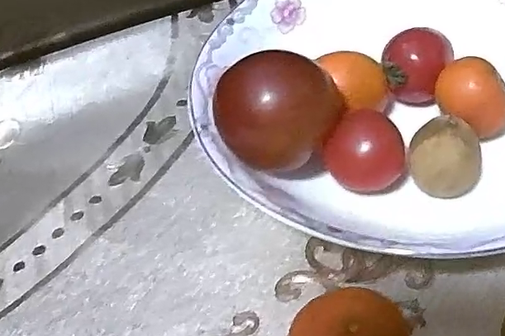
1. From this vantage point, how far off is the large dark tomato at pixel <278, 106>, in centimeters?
19.6 cm.
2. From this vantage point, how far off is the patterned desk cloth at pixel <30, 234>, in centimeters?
23.2 cm.
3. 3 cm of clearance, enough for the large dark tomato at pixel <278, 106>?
no
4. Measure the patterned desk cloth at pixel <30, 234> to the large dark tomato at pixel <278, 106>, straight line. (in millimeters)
~116 mm
